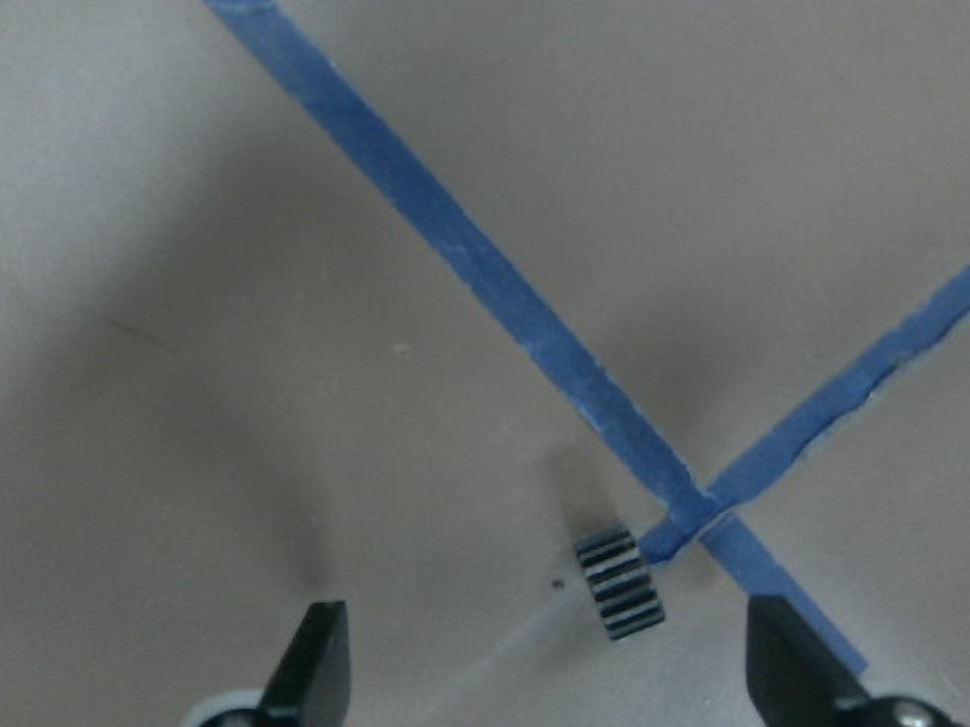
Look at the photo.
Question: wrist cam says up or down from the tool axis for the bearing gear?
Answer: up

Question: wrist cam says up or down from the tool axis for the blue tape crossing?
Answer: up

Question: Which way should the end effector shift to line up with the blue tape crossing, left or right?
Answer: right

